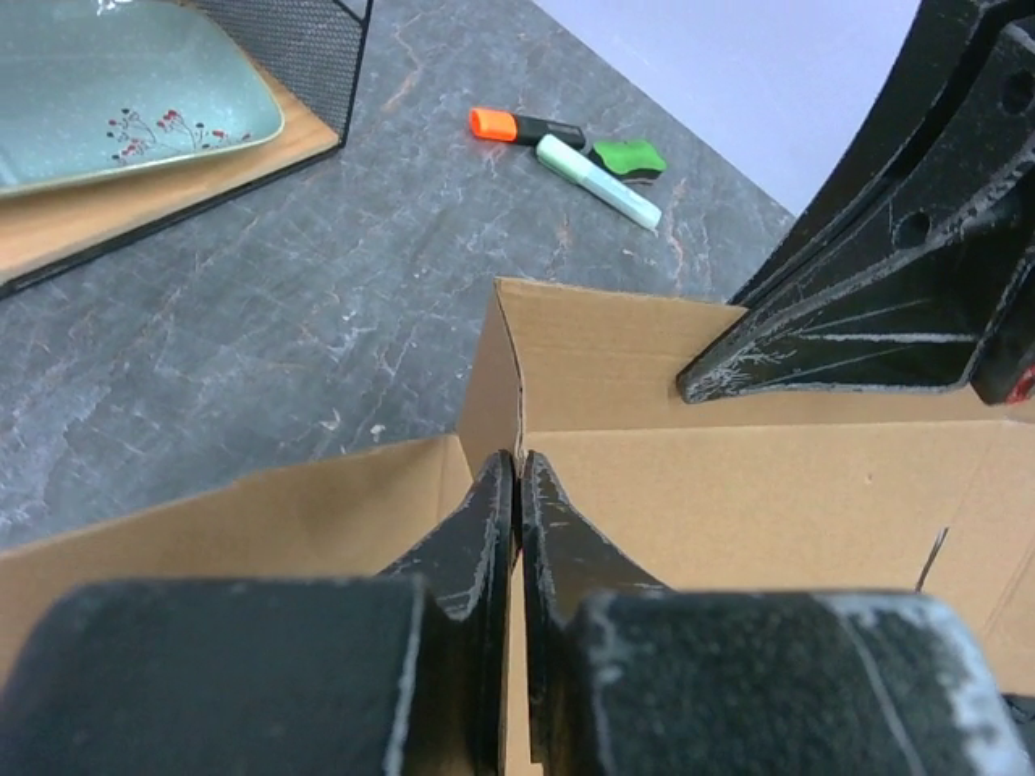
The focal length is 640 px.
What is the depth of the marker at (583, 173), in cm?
52.7
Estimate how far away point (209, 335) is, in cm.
33.5
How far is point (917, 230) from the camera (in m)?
0.147
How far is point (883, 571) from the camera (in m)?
0.278
